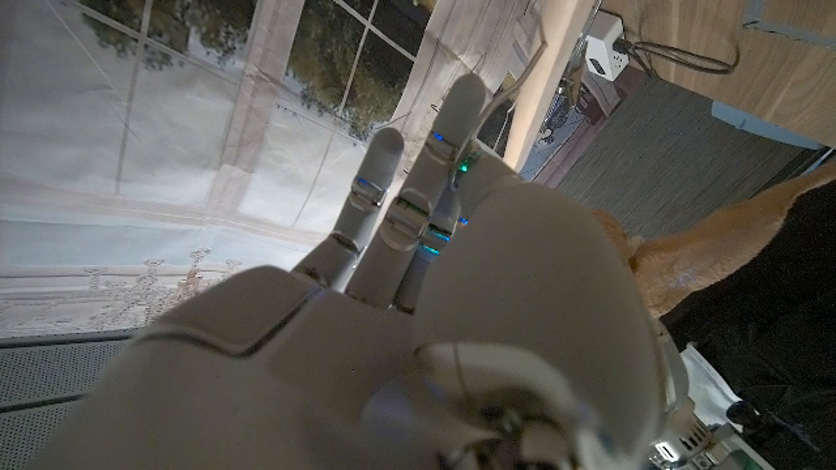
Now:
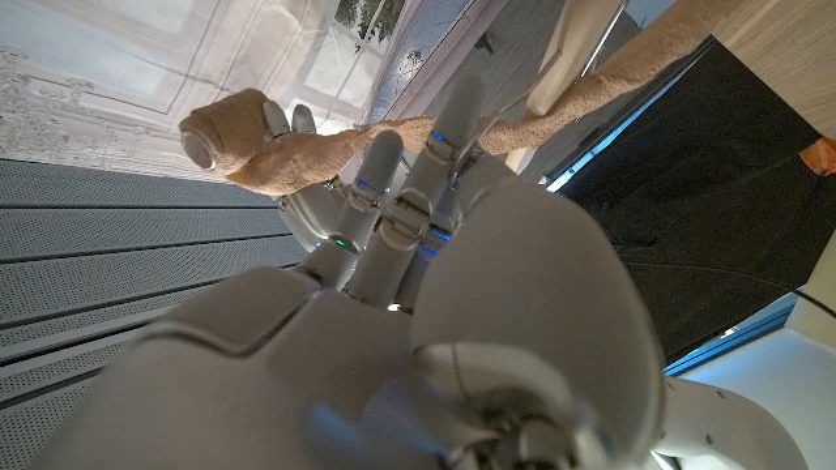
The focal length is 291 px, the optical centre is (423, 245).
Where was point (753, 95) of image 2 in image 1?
out of view
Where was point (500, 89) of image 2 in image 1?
[582, 199]
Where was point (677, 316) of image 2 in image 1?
out of view
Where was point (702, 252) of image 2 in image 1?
out of view
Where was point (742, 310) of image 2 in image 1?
out of view
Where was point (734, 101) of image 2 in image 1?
out of view
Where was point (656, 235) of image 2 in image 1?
out of view
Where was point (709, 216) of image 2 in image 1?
out of view
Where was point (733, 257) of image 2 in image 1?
out of view
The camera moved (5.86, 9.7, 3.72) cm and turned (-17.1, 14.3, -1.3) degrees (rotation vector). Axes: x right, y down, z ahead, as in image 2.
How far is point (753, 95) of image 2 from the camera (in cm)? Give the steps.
Match in image 1: out of view, so can't triangulate
Estimated depth ~ 104.7 cm
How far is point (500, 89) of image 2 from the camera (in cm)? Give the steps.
Match in image 1: (582, 199)
Lens distortion: small, but non-square pixels can throw off triangulation
Estimated depth ~ 178.2 cm
